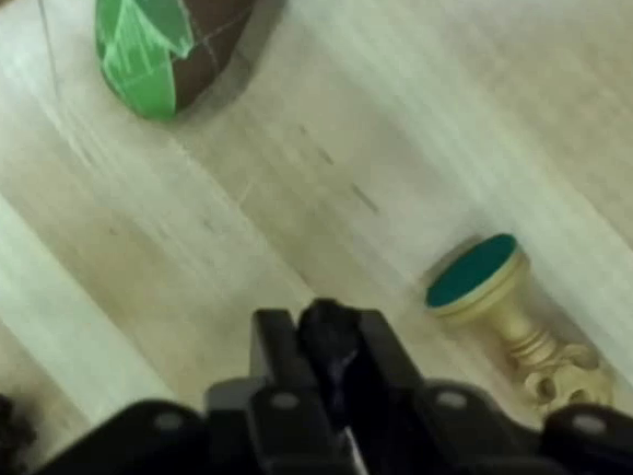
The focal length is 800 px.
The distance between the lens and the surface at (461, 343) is 25.5 cm.
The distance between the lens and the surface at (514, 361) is 25.5 cm.
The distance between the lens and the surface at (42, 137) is 24.4 cm.
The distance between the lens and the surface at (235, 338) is 24.8 cm.
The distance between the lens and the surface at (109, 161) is 24.6 cm.
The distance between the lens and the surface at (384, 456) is 14.2 cm.
